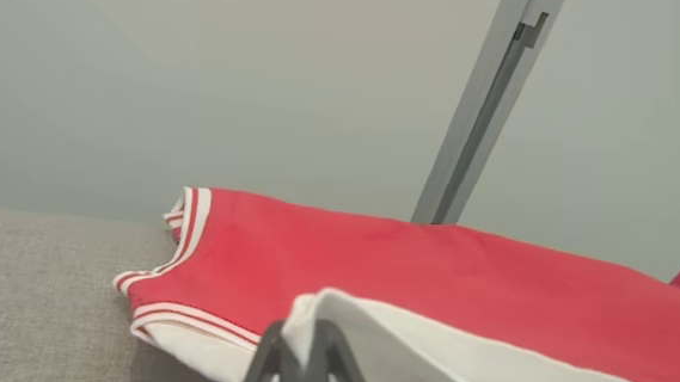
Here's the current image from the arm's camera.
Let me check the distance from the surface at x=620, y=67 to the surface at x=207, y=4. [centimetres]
Roughly 44.7 centimetres.
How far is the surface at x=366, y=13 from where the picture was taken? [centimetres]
It's about 59.2 centimetres away.
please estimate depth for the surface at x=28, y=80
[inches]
It's 21.6 inches away.
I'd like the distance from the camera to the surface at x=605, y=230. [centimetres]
Roughly 78.3 centimetres.
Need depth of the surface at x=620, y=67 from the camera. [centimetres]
68.2 centimetres from the camera.
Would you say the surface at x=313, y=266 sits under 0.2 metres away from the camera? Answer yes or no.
No.
